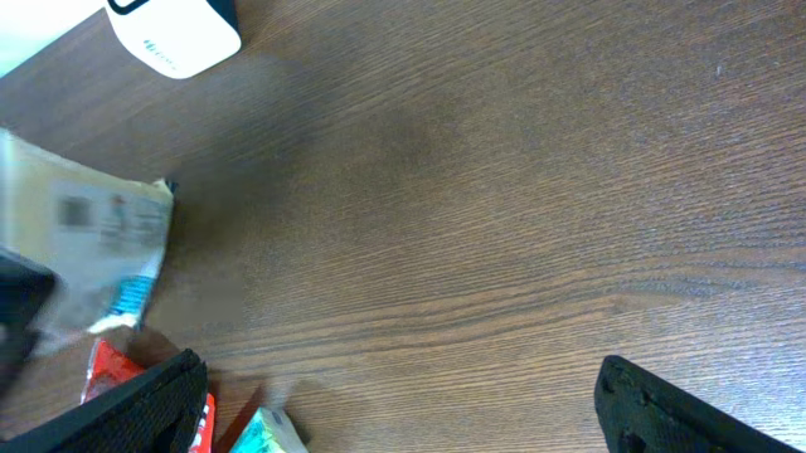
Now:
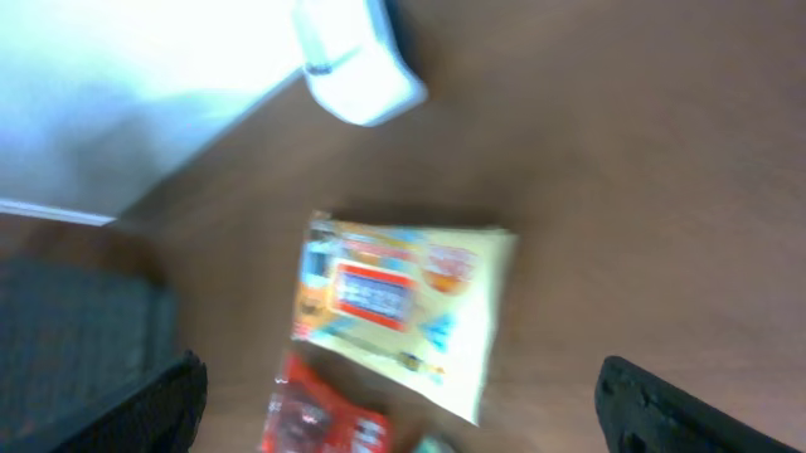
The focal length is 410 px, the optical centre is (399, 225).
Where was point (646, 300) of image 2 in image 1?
[457, 247]
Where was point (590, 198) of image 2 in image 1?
[409, 154]
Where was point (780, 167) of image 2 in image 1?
[554, 124]
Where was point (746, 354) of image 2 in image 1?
[530, 285]
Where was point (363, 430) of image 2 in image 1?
hidden
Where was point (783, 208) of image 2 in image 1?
[557, 158]
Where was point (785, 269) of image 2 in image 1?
[557, 211]
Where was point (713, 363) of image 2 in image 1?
[507, 296]
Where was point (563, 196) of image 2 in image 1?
[386, 153]
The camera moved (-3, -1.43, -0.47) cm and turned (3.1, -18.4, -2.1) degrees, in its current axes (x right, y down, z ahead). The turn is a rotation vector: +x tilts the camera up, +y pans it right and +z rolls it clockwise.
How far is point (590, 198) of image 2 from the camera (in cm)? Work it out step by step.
Match in image 1: (409, 154)
Lens distortion: small
Without the rotation = (409, 154) rotated by (-3.1, 18.4, 2.1) degrees = (548, 176)
Parallax in x = 548 - 590 = -42 px
Pixels from centre = 548 - 399 = 149 px
Depth = (focal length * move right - pixels from centre * move ahead) / parallax = (410 * (-3) - 149 * (-0.47)) / (-42) = (-1230 - (-70.03)) / (-42) = -1159.97 / (-42) = 27.6 cm
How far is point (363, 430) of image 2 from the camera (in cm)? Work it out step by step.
Match in image 1: hidden, so can't triangulate
Depth ≈ 33.4 cm
